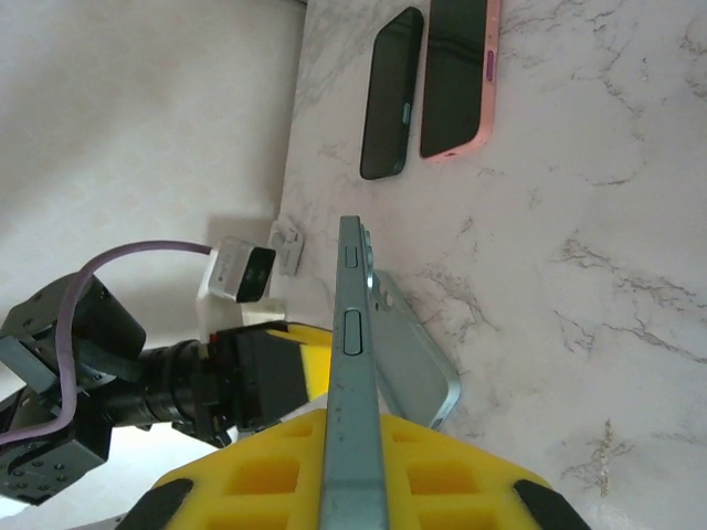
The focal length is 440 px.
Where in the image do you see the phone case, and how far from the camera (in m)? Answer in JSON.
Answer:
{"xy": [418, 359], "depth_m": 0.336}

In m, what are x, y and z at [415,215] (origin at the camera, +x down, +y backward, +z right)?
(-0.044, -0.364, 0.052)

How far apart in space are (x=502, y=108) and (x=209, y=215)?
56.0 cm

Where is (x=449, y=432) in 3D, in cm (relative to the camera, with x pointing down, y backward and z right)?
(11.3, -30.0, 6.6)

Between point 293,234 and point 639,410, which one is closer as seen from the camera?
point 639,410

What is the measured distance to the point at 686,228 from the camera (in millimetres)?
182

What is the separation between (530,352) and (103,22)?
737 mm

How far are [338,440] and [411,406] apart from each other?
286mm

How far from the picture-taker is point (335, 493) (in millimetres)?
60

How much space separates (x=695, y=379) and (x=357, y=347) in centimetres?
16.4

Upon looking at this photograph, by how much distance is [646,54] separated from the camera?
0.205 metres

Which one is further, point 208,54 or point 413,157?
point 208,54

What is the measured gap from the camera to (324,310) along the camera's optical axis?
0.512m

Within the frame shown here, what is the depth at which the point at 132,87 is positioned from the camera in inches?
26.06

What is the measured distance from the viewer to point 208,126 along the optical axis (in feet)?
2.360

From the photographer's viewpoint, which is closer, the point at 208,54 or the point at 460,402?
the point at 460,402

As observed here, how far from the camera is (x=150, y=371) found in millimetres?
306

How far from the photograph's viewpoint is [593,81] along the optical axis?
0.750 feet

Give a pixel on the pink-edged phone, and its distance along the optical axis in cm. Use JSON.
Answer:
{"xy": [458, 72], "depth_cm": 31.4}

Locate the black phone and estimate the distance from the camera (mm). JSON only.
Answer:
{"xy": [392, 93], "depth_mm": 398}
